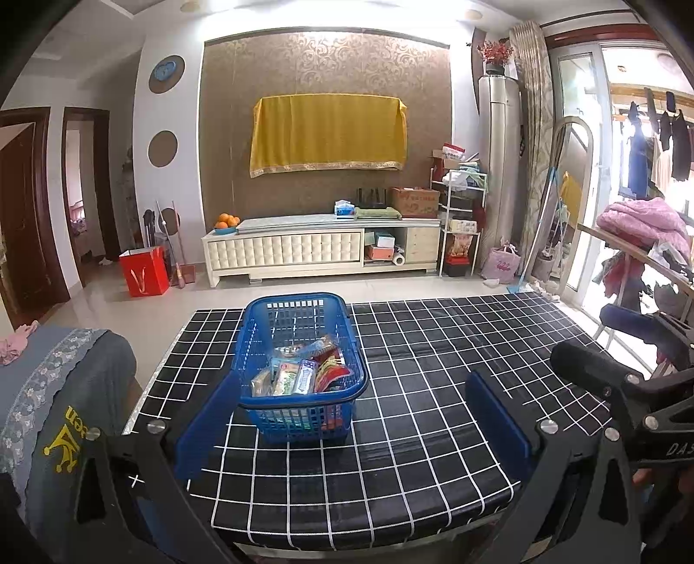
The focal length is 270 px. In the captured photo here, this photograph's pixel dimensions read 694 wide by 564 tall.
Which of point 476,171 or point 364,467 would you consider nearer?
point 364,467

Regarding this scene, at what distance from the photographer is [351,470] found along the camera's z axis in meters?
0.308

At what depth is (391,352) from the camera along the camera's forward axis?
0.549m

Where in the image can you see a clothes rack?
[627, 246]

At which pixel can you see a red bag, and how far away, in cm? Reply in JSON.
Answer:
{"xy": [143, 271], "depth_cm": 154.0}

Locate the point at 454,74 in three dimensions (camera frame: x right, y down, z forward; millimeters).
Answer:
(889, -1856, 1588)

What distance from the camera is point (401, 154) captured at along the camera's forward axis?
6.000 ft

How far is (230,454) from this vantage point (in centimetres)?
31.5

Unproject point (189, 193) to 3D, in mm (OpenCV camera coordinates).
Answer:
(-1298, -783, 1747)

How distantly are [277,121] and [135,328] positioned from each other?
5.627ft

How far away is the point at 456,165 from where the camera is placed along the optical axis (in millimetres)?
1729

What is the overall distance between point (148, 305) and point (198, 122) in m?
1.455

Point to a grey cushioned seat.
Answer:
(56, 391)

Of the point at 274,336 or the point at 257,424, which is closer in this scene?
the point at 257,424

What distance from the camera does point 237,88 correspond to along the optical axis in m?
1.467

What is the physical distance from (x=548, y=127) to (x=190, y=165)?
9.333 ft

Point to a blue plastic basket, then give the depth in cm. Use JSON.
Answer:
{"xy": [299, 313], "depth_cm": 51.8}

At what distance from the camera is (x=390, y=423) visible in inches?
15.15

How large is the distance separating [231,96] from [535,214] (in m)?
2.589

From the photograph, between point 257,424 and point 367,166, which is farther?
point 367,166

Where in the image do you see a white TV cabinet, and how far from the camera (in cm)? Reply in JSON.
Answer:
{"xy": [321, 252], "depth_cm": 181.3}

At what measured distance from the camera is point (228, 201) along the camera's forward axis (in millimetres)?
1879
